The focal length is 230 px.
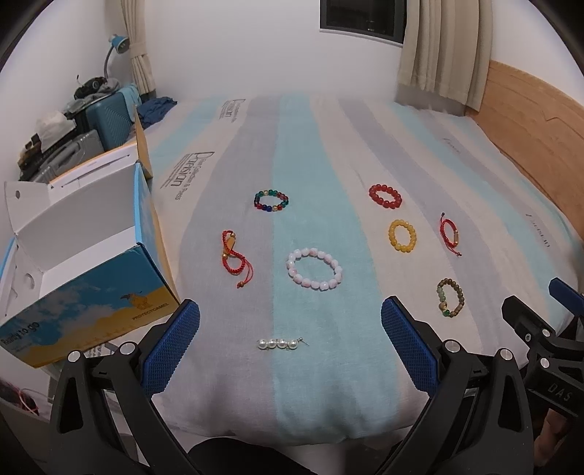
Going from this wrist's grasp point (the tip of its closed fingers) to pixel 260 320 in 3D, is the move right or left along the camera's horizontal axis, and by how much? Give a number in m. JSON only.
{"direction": "left", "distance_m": 0.035}

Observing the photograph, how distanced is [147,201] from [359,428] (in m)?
0.410

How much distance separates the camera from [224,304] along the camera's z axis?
0.265 meters

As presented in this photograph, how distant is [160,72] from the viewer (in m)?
0.866

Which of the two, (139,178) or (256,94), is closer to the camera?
(139,178)

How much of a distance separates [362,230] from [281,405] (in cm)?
28.7

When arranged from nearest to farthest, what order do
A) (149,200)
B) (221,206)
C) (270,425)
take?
1. (270,425)
2. (149,200)
3. (221,206)

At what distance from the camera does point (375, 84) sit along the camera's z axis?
3.282 feet

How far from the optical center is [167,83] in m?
0.926

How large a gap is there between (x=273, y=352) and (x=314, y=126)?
766mm

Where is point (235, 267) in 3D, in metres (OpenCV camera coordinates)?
(-0.075, 0.037, 0.305)

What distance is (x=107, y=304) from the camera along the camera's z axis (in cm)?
17.7

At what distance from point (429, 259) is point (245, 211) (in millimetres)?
326

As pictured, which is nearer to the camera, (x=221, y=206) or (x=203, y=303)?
(x=203, y=303)

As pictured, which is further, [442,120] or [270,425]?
[442,120]

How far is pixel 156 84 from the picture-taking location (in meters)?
0.916

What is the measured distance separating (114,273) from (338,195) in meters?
0.394

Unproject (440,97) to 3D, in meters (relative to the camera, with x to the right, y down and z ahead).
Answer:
(0.982, -0.933, 0.998)

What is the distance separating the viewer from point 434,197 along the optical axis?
44.3 centimetres

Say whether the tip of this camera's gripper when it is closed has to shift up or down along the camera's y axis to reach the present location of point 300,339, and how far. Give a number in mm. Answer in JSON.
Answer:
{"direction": "down", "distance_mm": 78}

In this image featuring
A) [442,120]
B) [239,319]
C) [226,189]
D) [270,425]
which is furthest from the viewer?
[442,120]

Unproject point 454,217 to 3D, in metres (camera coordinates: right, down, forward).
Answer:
(0.356, -0.049, 0.392)

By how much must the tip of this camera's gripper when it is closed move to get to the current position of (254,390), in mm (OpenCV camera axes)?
(-38, 123, 66)

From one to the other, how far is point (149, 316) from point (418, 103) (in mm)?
1605

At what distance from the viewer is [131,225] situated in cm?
35.7

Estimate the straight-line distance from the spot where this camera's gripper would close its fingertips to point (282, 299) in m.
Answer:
0.149

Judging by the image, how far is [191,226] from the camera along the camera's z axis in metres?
0.359
